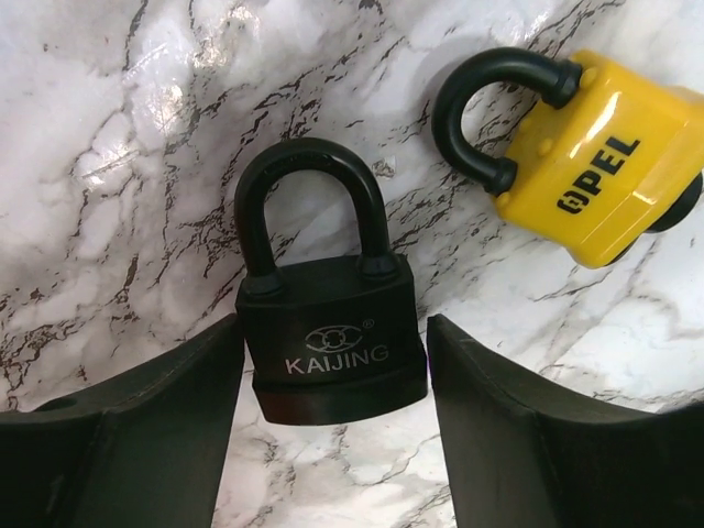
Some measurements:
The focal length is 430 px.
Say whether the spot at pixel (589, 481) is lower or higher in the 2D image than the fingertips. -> lower
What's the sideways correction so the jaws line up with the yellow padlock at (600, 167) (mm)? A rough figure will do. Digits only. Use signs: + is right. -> +65
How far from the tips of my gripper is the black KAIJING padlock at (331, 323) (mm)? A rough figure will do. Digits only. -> 27
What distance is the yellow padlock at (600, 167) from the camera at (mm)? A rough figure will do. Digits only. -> 103
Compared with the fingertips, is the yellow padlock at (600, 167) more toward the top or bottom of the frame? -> top
